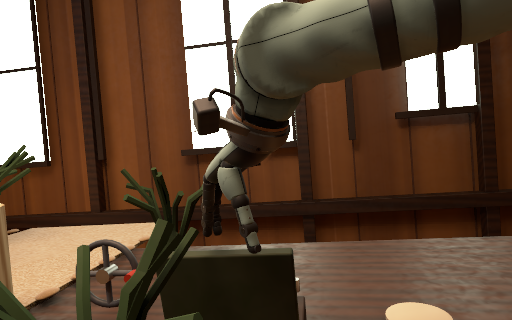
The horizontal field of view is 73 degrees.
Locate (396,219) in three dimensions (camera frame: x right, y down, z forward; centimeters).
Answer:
(110.0, 46.6, 270.9)

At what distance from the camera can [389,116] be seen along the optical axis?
268.5cm

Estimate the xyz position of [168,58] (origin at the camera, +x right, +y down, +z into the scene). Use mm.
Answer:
(-747, -866, 2954)

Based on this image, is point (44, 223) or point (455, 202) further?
point (44, 223)

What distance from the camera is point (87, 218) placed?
293.6 cm

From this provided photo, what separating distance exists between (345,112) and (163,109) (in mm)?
1525

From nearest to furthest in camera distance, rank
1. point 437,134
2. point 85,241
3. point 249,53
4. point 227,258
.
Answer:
point 249,53
point 227,258
point 85,241
point 437,134

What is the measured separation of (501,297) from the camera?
622 mm

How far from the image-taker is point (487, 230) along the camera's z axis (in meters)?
2.472

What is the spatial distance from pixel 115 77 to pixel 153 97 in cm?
39.7

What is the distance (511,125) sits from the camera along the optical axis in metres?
2.550

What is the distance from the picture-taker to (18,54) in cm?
308.0

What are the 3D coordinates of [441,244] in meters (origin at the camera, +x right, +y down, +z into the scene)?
(0.509, 0.232, 0.950)

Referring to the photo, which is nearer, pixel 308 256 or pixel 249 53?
pixel 249 53

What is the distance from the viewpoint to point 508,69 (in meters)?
2.538

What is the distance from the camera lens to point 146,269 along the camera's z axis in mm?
349

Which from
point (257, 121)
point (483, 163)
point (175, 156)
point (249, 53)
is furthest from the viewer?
point (175, 156)

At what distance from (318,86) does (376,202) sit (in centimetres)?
100.3

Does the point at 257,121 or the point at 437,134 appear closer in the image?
the point at 257,121

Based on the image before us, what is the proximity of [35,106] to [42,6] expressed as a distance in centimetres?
91.3

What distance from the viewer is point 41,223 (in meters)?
3.010

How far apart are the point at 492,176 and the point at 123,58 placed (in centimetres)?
305.6

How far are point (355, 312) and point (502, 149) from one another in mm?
2586
